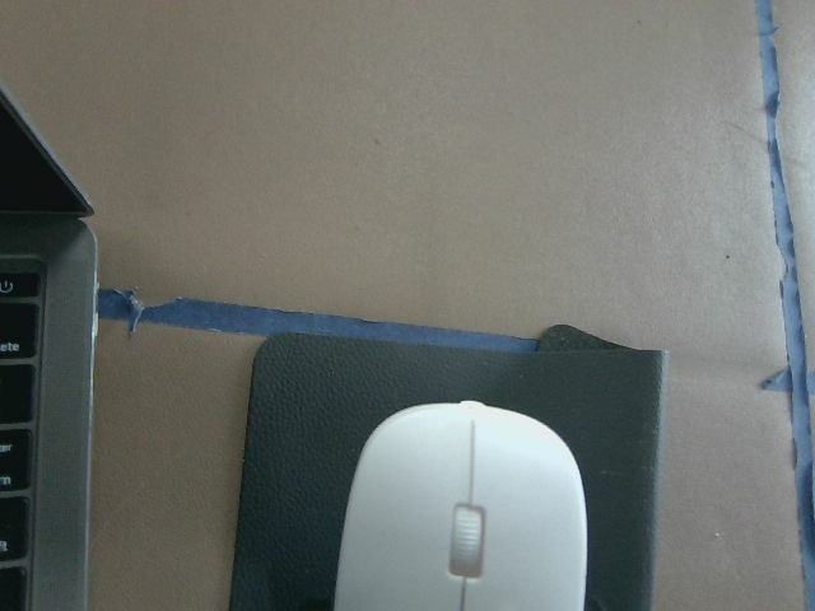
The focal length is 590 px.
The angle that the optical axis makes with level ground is 70°.
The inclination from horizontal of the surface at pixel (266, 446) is 2°.
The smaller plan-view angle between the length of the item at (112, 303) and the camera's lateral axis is 4°.
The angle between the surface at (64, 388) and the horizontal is 0°.
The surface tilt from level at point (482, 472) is 15°.
